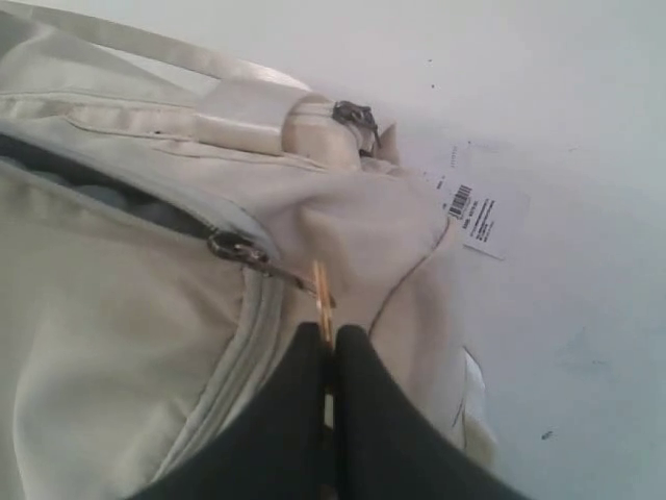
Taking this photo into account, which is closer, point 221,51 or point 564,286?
point 564,286

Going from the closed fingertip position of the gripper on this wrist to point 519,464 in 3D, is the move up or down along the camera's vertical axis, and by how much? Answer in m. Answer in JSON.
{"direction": "down", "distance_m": 0.107}

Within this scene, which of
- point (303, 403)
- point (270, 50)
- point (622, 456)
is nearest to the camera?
point (303, 403)

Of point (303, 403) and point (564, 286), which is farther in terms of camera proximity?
point (564, 286)

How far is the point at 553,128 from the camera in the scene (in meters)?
0.364

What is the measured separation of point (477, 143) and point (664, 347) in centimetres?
17.4

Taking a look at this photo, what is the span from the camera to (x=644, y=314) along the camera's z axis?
12.47 inches

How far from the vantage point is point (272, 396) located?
0.276ft

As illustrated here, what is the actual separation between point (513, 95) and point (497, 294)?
148mm

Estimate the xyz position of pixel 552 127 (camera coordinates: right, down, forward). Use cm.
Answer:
(15.5, -7.1, 36.5)

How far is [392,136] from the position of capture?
37.6 cm

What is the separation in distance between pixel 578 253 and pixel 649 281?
1.72 inches

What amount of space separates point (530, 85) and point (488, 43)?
48 millimetres

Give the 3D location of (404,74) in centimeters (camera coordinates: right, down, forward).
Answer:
(5.6, -11.9, 40.0)

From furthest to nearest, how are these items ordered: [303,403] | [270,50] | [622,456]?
[270,50] → [622,456] → [303,403]

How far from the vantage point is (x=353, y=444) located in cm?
7.6

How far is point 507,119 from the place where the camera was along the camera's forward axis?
373mm

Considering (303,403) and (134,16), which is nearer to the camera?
(303,403)

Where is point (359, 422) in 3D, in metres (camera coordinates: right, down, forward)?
(0.004, 0.030, 0.078)

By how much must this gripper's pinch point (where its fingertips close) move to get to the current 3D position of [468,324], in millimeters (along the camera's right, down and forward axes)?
(89, 31, 213)

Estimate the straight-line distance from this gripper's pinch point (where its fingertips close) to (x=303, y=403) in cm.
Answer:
3.8

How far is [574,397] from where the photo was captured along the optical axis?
0.309m

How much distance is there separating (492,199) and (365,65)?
14.8cm

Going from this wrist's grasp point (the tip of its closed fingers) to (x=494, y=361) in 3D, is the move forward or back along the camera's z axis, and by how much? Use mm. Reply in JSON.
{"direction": "forward", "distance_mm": 203}

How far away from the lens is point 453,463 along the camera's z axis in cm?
6.8

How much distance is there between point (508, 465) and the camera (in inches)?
11.98

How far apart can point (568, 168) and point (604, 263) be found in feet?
0.224
